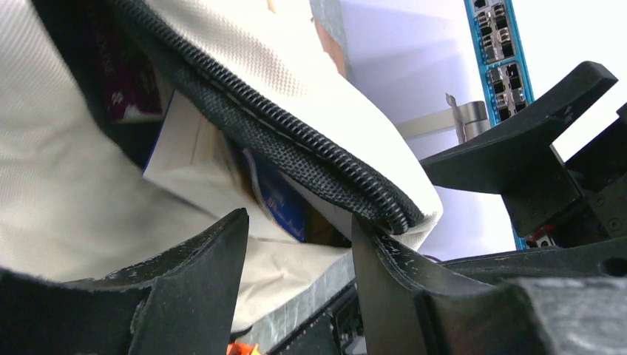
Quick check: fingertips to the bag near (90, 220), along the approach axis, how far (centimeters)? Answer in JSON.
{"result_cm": 1.8}
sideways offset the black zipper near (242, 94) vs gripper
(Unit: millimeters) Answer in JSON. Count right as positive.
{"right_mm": -16}
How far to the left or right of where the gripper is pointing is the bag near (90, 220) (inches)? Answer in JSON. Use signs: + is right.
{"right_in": -5.0}
